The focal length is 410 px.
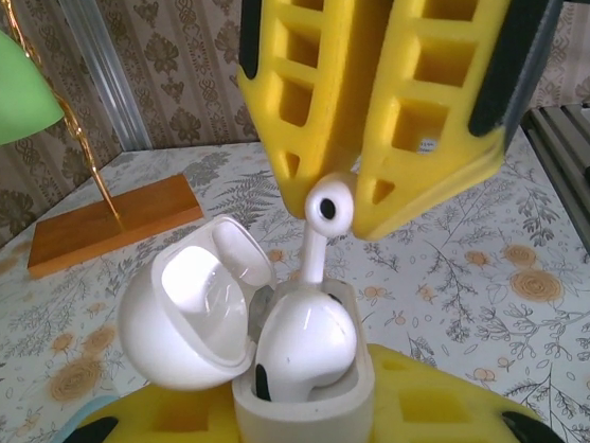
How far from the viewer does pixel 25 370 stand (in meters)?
0.373

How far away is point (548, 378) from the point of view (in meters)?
0.277

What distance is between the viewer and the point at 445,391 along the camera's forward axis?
0.069 m

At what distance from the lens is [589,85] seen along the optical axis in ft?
1.978

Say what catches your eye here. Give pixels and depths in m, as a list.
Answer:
- white charging case (298, 429): 0.053 m

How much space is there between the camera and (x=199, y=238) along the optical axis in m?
0.079

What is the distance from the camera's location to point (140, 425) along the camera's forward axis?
6.2 cm

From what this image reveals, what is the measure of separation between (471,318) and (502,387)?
0.208 ft

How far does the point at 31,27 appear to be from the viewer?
64.0cm

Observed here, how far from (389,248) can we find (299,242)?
99 millimetres

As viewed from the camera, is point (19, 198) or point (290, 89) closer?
point (290, 89)

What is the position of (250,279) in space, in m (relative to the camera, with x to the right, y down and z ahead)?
(-0.010, 0.013, 0.092)

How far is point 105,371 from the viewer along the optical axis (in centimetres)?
35.5

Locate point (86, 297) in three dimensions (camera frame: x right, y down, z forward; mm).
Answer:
(-225, 82, 447)

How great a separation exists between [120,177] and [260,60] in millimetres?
680

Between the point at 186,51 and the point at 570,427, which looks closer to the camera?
the point at 570,427

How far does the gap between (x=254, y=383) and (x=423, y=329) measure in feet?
0.976

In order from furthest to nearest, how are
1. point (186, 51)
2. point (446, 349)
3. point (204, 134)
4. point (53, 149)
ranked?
point (204, 134) → point (186, 51) → point (53, 149) → point (446, 349)
